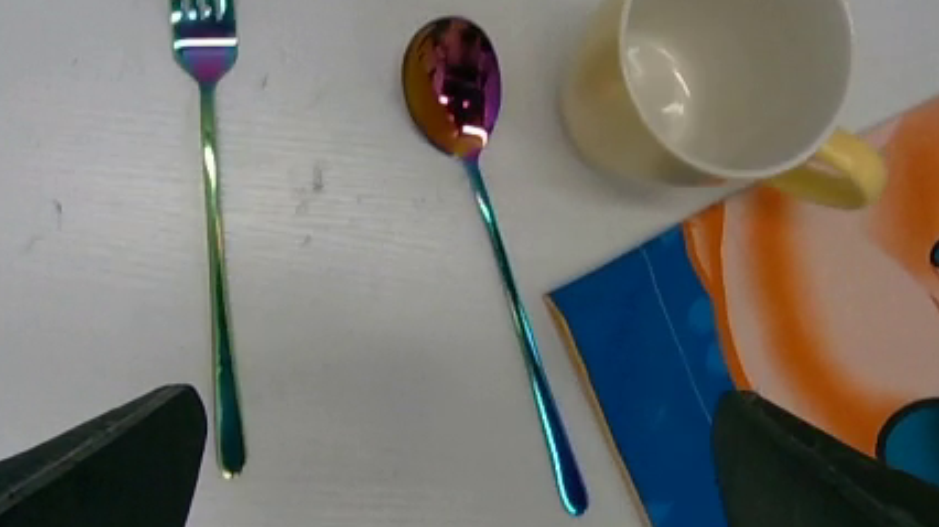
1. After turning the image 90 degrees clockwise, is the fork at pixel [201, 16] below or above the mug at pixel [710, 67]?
Above
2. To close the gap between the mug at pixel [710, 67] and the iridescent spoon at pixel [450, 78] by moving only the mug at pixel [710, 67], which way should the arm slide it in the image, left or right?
Left
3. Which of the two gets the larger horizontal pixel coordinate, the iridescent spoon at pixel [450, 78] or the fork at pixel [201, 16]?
The iridescent spoon
